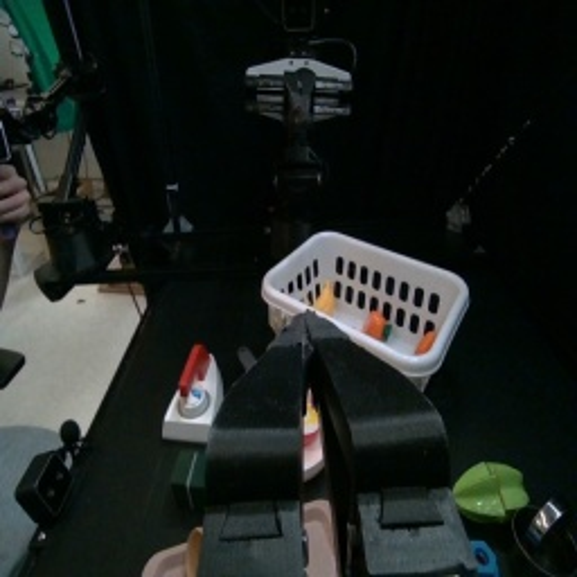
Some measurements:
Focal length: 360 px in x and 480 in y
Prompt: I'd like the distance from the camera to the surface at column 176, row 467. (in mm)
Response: About 434 mm.

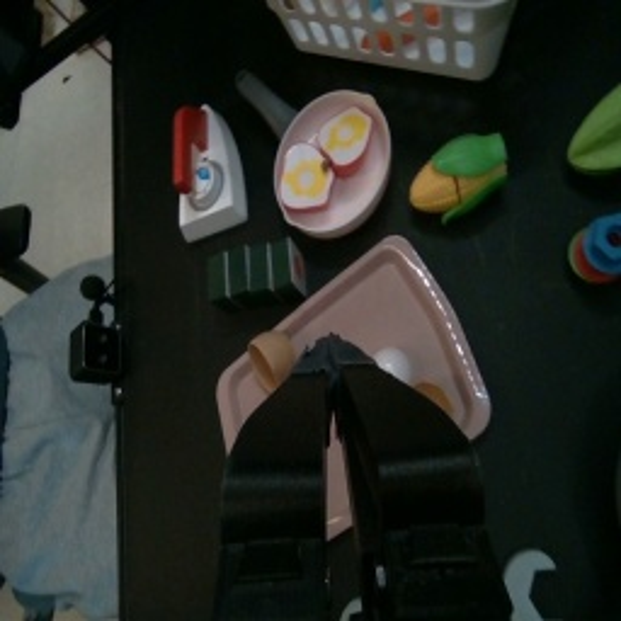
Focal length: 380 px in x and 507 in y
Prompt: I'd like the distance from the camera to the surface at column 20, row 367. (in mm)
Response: About 743 mm.

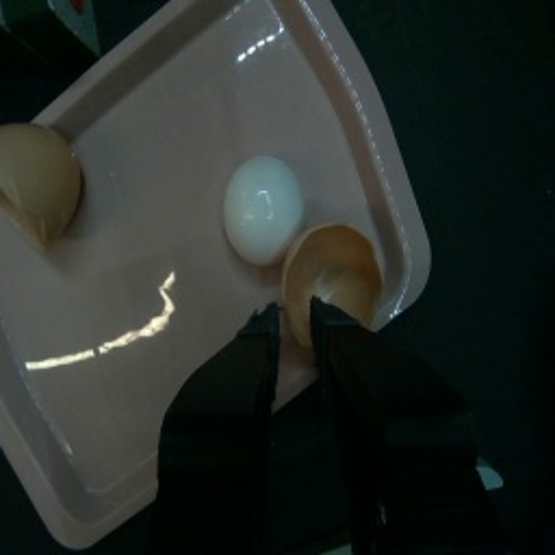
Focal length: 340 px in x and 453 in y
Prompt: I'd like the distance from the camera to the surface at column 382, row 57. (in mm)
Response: About 167 mm.

